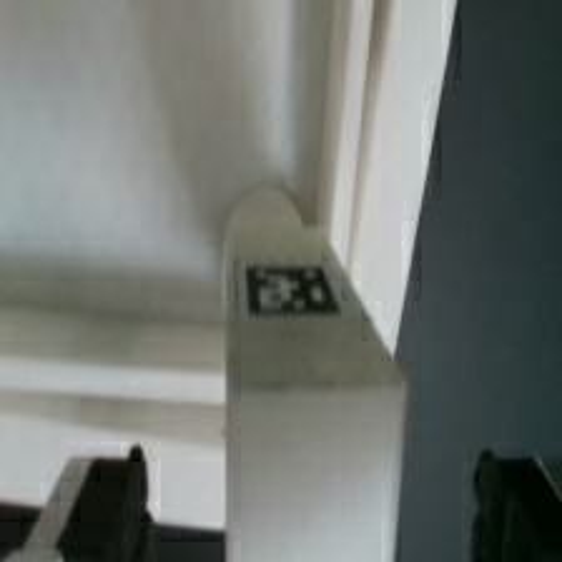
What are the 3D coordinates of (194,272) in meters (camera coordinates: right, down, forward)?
(-0.035, -0.001, 0.154)

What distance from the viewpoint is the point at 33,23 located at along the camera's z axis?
0.131m

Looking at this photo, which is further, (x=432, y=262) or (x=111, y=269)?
(x=432, y=262)

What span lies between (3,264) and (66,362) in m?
0.037

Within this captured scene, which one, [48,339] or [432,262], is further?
[432,262]

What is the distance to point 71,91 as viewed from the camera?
13.6 centimetres

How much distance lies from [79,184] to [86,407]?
0.146 feet

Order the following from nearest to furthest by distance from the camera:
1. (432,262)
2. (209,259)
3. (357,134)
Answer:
(357,134)
(209,259)
(432,262)

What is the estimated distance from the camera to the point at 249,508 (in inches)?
2.71

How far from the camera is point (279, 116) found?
0.149m

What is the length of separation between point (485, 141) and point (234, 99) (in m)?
0.105

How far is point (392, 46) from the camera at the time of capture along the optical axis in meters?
0.125

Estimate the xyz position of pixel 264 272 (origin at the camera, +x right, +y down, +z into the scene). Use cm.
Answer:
(-0.5, -0.1, 10.0)

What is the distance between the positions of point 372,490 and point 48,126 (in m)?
0.128

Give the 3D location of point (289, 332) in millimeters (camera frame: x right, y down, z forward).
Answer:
(1, 6, 79)

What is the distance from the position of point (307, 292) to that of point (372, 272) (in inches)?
2.05

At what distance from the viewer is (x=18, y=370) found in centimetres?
12.6

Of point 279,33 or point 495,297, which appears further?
point 495,297

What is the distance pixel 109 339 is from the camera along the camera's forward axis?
0.457 feet

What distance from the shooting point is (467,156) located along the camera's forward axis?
0.168 meters

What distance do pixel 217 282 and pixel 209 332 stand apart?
0.038ft

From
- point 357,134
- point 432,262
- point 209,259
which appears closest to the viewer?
point 357,134

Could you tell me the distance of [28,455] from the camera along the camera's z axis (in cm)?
13.2
